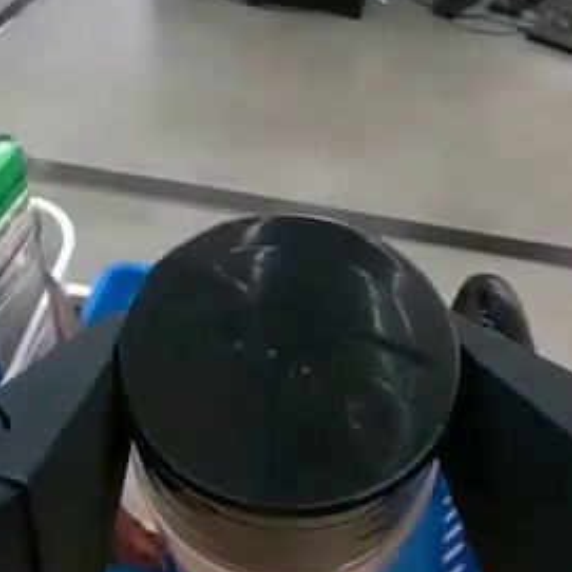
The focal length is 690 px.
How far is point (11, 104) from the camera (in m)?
2.004
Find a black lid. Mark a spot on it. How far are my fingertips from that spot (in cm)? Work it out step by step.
Where the fingertips would meet: pixel (293, 345), depth ≈ 10.9 cm
Black lid: pixel (288, 349), depth ≈ 8.6 cm
Ahead = object depth - fingertip depth = 8.6 - 10.9 = -2.3 cm
Right of the fingertips ≈ -0.3 cm
Down from the fingertips ≈ -0.3 cm
Distance = √(ahead² + right² + down²) = √((-2.3)² + (-0.3)² + (-0.3)²) = 2.3 cm
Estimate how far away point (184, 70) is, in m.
2.185
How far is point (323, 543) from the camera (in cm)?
8.1
